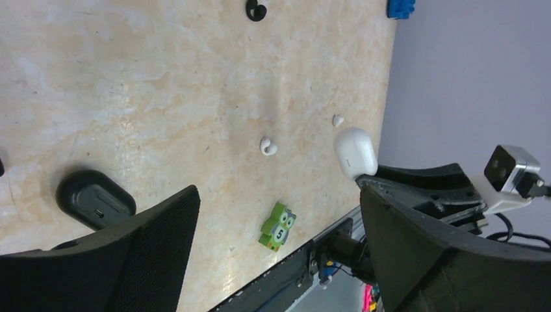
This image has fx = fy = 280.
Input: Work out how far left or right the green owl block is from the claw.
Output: left: 0.3 cm
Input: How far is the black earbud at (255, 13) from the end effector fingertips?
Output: 27.0 cm
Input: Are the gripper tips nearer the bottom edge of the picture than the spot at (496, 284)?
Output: no
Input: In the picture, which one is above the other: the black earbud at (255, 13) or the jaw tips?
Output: the black earbud at (255, 13)
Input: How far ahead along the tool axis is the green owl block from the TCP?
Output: 12.3 cm
